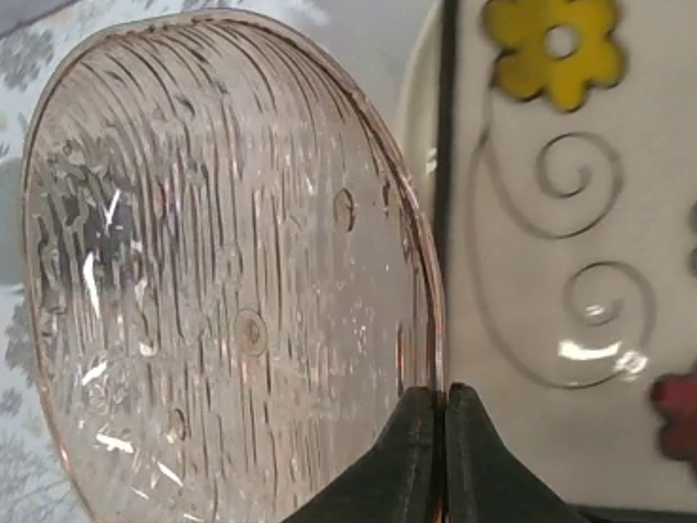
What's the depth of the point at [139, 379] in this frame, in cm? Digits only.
20.6
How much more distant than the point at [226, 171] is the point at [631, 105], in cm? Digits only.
4.5
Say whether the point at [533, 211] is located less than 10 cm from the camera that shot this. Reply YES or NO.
NO.
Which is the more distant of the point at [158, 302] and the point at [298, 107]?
point at [158, 302]
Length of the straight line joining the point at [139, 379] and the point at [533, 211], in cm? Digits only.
12.5
